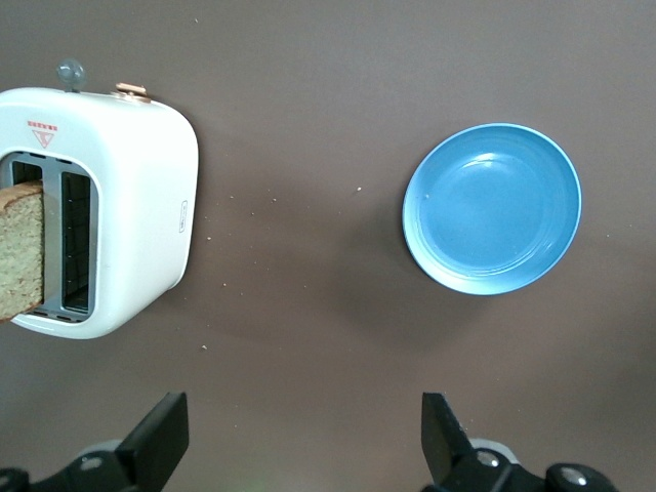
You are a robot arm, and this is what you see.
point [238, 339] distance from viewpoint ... 55 cm
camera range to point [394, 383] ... 55 cm
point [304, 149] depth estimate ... 47 cm
